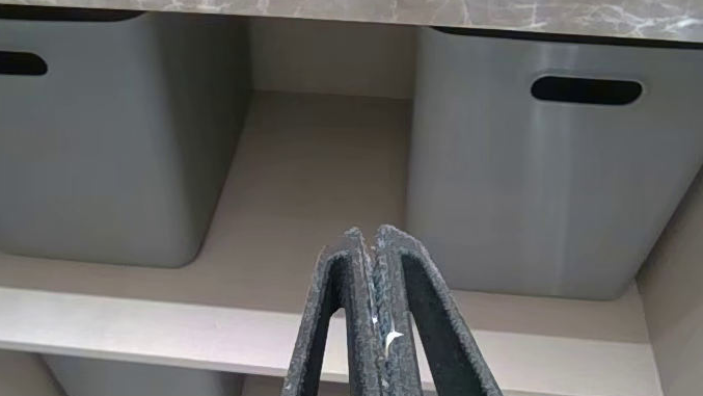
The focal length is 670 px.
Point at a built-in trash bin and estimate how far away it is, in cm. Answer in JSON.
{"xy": [568, 126], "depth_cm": 50.7}
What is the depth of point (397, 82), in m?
0.898
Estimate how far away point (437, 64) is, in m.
0.491
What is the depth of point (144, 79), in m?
0.535
